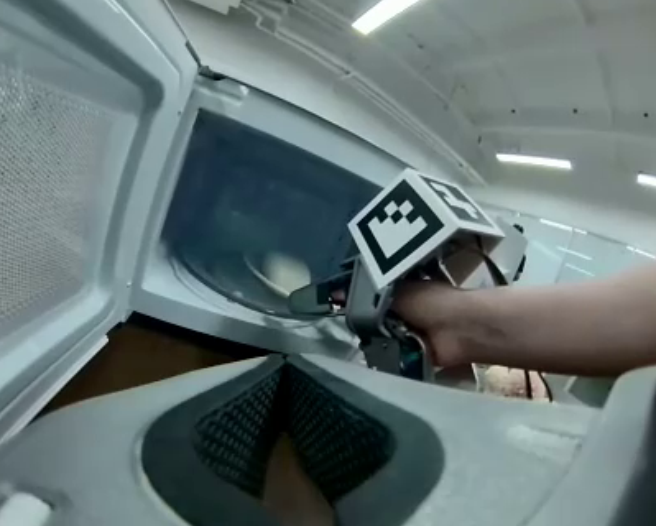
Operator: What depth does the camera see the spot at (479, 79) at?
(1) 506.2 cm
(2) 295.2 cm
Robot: 2
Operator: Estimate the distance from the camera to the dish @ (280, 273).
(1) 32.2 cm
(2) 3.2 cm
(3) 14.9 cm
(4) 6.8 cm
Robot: 1
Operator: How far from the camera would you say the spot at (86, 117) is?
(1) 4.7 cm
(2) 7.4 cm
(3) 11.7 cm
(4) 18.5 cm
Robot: 2
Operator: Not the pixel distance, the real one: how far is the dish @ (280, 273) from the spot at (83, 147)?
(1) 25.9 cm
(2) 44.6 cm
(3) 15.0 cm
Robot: 1
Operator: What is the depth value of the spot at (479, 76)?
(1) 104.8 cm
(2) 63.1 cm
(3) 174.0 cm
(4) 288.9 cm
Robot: 4
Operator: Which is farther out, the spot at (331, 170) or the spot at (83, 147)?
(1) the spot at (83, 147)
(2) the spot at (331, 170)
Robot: 2
